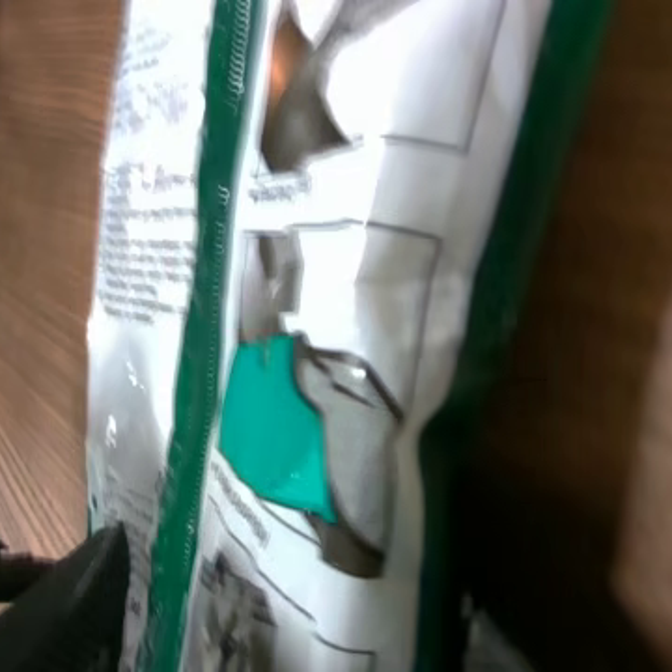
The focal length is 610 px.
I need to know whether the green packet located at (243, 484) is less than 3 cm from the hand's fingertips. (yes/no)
yes
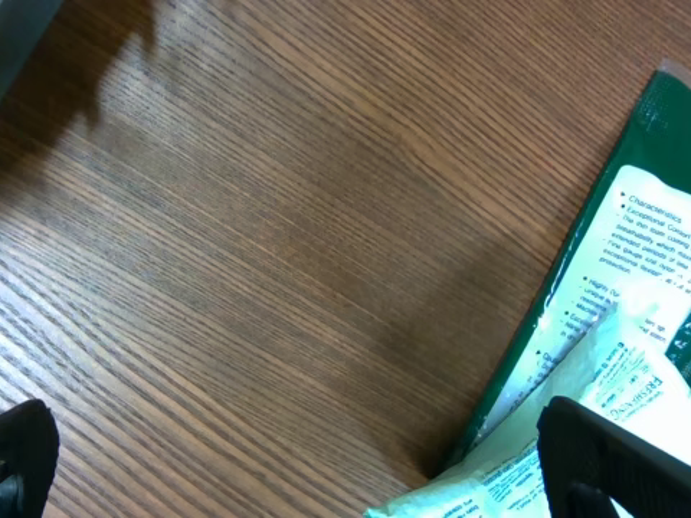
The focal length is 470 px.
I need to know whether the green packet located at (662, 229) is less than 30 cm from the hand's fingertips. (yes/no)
yes
